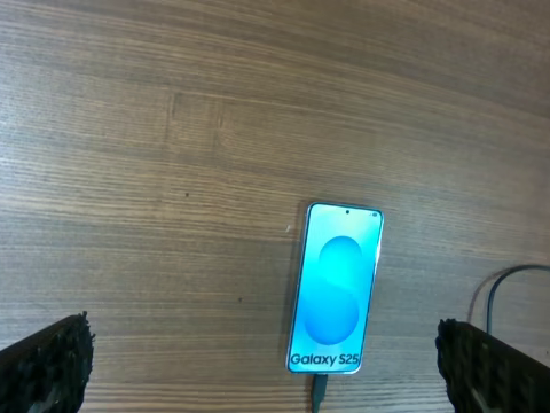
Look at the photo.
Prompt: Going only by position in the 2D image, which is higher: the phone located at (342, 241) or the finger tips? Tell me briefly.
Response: The phone located at (342, 241) is higher in the 2D image.

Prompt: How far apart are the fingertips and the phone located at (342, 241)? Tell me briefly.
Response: The phone located at (342, 241) is 226 millimetres away.

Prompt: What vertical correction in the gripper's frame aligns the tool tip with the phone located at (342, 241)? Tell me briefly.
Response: It's 91 millimetres down.

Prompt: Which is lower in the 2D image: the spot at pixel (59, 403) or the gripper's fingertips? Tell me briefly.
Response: The spot at pixel (59, 403) is lower in the 2D image.

